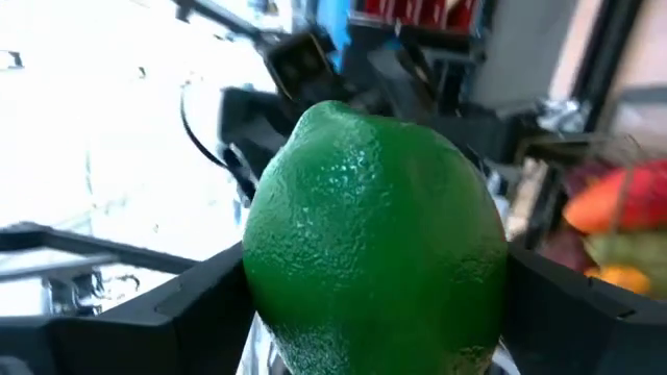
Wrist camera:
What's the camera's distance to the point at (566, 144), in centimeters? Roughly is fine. It's 54 cm away.
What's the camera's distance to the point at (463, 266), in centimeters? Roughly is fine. It's 7 cm away.
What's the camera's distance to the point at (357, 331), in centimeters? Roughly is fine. It's 7 cm away.
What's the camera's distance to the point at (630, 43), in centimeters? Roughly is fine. It's 49 cm away.
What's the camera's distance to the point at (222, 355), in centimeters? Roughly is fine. It's 8 cm away.
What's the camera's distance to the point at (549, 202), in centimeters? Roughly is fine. It's 58 cm away.
